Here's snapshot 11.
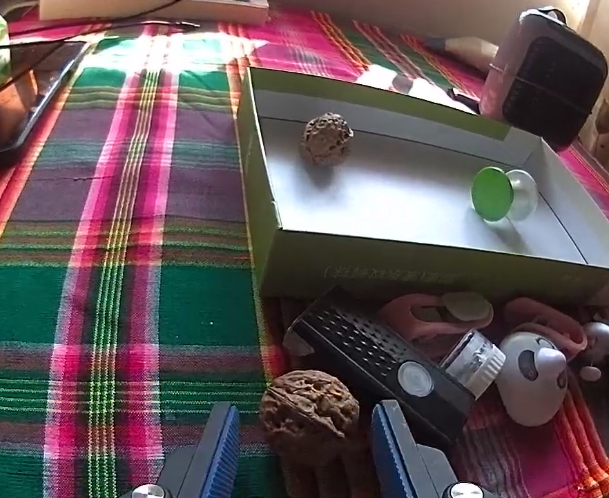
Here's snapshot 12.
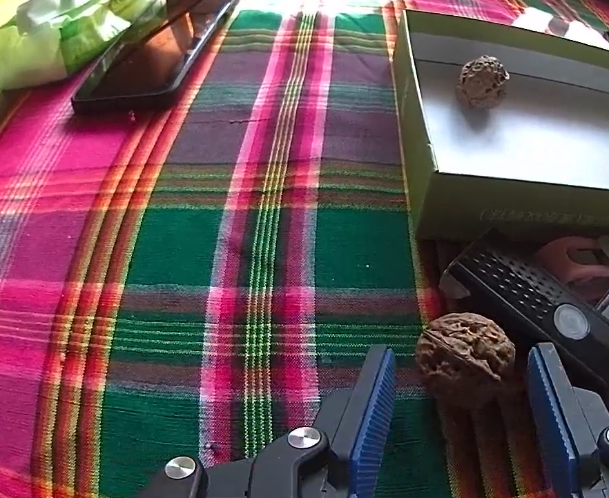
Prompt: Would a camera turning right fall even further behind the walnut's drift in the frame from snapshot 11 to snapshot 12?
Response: no

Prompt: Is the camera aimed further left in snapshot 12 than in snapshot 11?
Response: yes

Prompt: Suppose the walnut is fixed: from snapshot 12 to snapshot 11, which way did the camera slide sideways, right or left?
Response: right

